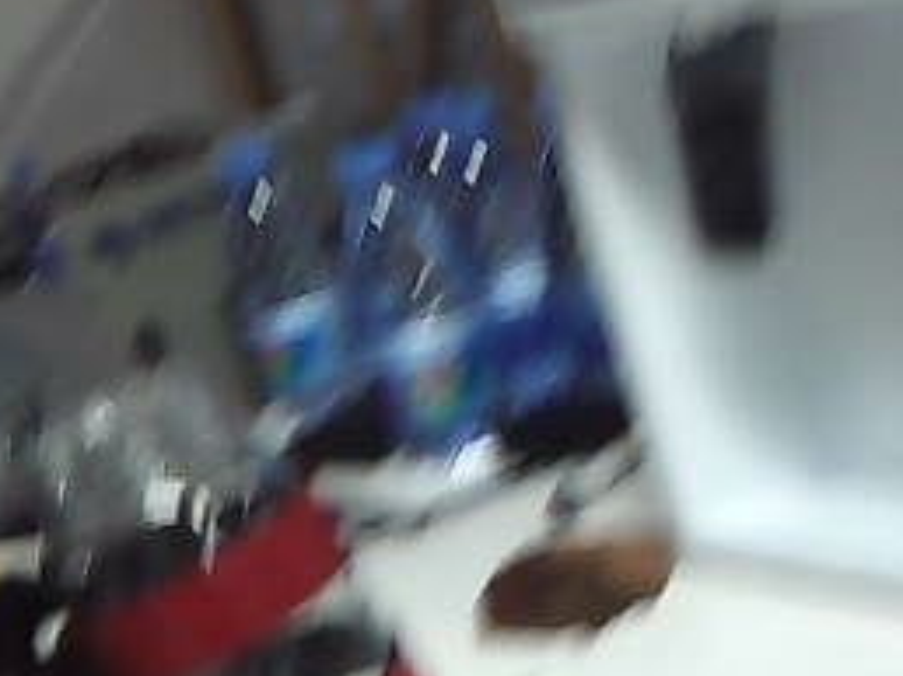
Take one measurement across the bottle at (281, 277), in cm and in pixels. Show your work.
True size ≈ 15.3 cm
Edges: (265, 135), (297, 407)
Size in pixels = sqrt((297 - 265)^2 + (407 - 135)^2) = 274 px
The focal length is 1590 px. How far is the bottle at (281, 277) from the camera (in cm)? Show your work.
Depth = focal length * true size / size in pixels = 1590 * 15.3 / 274 = 88.8 cm
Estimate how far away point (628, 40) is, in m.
0.503
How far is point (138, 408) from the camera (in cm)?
35.0
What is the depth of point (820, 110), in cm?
48.9
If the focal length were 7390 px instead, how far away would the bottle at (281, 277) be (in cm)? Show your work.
Depth = focal length * true size / size in pixels = 7390 * 15.3 / 274 = 412.7 cm
